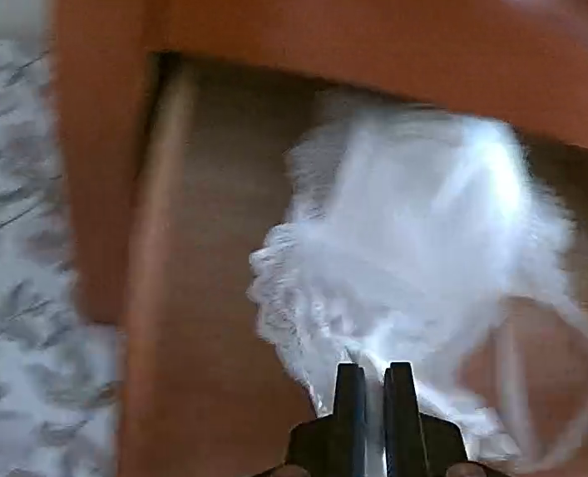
- the point at 104,68 range from camera (cm): 18
- camera-to-point at 425,273 distance (cm): 18
- camera depth of the point at 9,307 (cm): 37
- camera range to the point at 467,133 (cm): 21
- depth at the point at 97,169 (cm): 22
